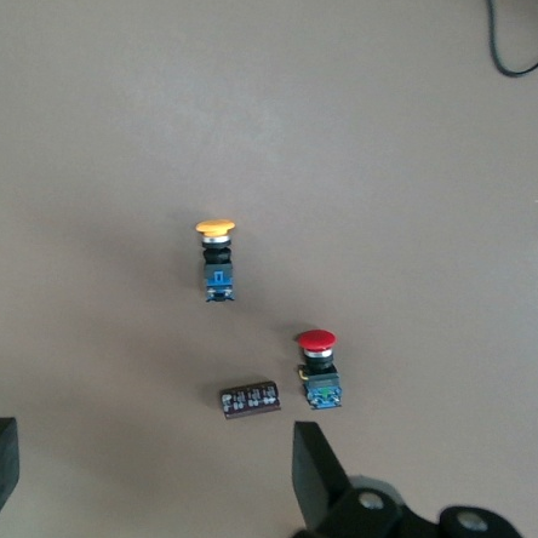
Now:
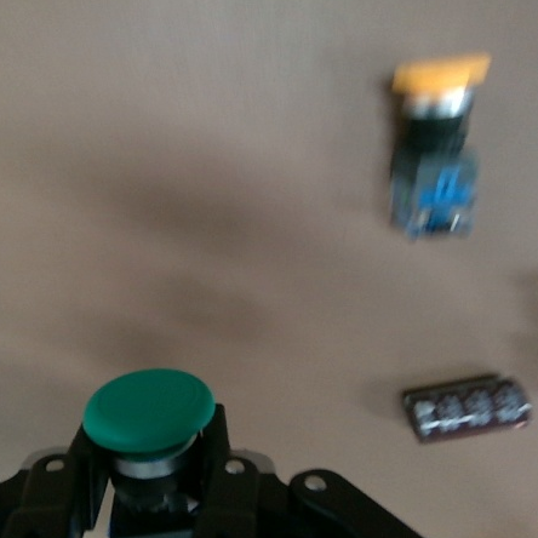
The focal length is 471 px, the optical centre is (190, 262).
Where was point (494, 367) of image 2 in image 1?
[271, 378]
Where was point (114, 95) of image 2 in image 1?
[69, 225]
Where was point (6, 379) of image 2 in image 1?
out of view
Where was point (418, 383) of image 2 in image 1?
[229, 386]
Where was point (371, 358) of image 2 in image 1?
[202, 369]
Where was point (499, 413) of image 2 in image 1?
[264, 400]
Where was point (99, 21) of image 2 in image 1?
[64, 191]
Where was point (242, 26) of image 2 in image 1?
[131, 197]
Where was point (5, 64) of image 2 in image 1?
[16, 207]
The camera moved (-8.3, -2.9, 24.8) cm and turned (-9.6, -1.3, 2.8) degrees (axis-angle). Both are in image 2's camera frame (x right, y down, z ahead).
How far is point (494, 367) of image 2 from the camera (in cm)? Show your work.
Same point in image 1: (271, 378)
Lens distortion: small
Without the rotation = (271, 378) rotated by (9.6, 1.3, -2.8) degrees = (283, 293)
Shift in x = 283 - 494 = -211 px
Pixels from centre = 283 - 190 = 93 px
Depth = (focal length * move right - pixels from centre * move ahead) / shift = (471 * (-8.3) - 93 * 24.8) / (-211) = (-3909.3 - 2306.4) / (-211) = -6215.7 / (-211) = 29.5 cm
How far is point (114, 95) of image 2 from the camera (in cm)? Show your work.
Same point in image 1: (69, 225)
Lens distortion: small
Without the rotation = (69, 225) rotated by (9.6, 1.3, -2.8) degrees = (74, 150)
Shift in y = 150 - 95 = 55 px
Pixels from centre = 150 - 262 = -112 px
Depth = (focal length * move down - pixels from centre * move ahead) / shift = (471 * (-2.9) - (-112) * 24.8) / 55 = (-1365.9 - (-2777.6)) / 55 = 1411.7 / 55 = 25.7 cm
